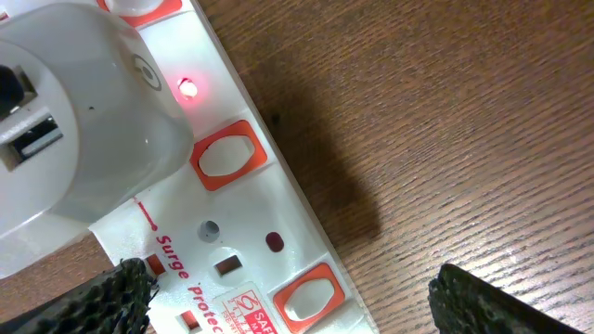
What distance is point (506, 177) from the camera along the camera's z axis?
114 millimetres

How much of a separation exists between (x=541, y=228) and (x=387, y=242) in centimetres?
6.0

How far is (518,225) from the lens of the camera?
11.6cm

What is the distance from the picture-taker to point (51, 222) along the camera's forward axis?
6.9 centimetres

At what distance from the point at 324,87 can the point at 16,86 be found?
3.40 inches

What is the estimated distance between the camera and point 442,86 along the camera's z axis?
0.111m

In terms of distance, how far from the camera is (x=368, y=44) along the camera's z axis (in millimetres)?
110

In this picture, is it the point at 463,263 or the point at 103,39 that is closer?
the point at 103,39

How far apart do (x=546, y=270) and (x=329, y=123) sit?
104 millimetres

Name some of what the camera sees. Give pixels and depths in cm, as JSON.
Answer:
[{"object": "red-framed switch", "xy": [227, 155], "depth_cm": 9.6}, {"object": "white adapter", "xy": [83, 121], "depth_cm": 6.6}, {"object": "socket", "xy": [243, 209], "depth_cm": 9.9}, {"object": "small red light", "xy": [188, 88], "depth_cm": 9.3}]

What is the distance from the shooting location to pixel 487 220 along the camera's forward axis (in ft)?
0.382

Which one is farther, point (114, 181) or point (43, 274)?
point (43, 274)

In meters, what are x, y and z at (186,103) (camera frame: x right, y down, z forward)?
(-0.034, -0.019, 0.094)

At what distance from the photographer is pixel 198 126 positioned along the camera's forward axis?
0.094 meters

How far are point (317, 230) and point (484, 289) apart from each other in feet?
0.165

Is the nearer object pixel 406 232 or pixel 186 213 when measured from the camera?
pixel 186 213

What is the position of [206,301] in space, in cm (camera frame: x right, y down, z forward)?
(-3.0, 4.6, 10.1)

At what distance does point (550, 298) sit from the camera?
0.119 m
